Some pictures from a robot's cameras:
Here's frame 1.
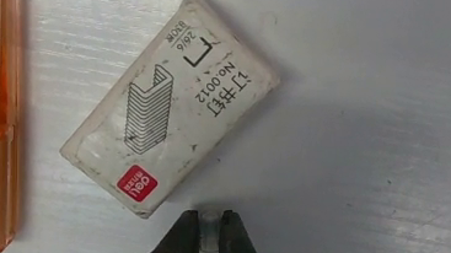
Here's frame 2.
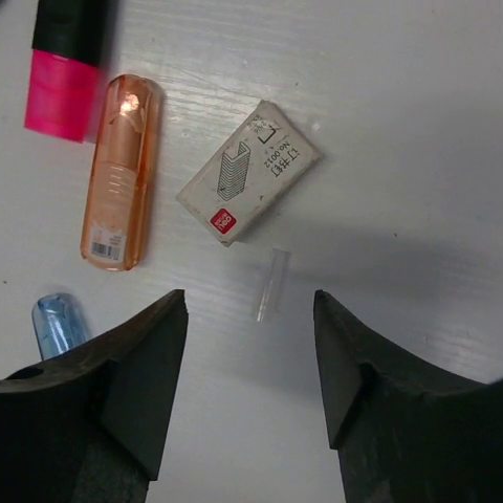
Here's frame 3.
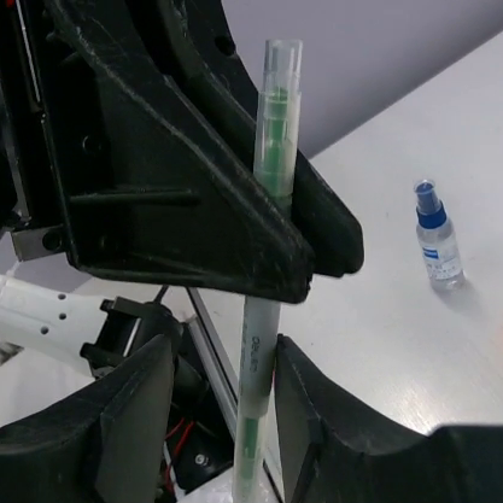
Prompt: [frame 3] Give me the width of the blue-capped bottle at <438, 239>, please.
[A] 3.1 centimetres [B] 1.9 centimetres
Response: A

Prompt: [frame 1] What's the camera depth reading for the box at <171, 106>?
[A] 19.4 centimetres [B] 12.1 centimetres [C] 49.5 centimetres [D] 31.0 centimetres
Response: B

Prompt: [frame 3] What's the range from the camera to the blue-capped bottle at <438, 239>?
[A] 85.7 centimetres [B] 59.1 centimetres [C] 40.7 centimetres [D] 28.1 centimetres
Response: C

